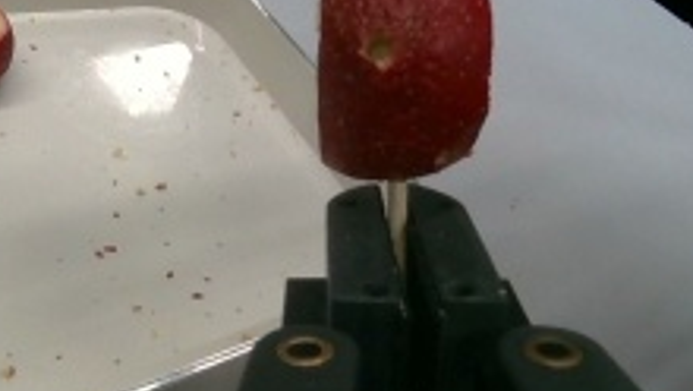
Would the point at (x=83, y=111) be farther from the viewpoint than the point at (x=370, y=159)?
Yes

For the log: distance between the point at (x=108, y=175) and the point at (x=288, y=389)? Give it in millimeters. Number only.
131

Can the camera see the tray right now?
Yes

